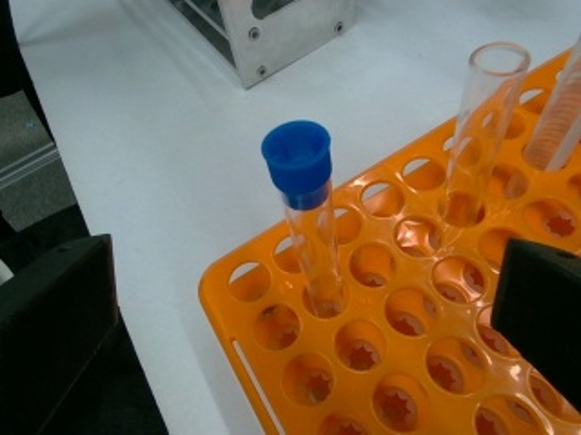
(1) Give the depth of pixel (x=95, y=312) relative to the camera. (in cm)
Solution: roughly 8.0 centimetres
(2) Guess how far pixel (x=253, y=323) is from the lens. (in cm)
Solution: roughly 15.3 centimetres
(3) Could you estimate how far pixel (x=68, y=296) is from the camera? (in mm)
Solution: roughly 71 millimetres
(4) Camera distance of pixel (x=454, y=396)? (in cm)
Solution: roughly 13.2 centimetres
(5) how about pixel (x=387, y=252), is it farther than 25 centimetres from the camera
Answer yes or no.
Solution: no
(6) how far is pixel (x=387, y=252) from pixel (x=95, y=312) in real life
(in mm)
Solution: roughly 114 millimetres
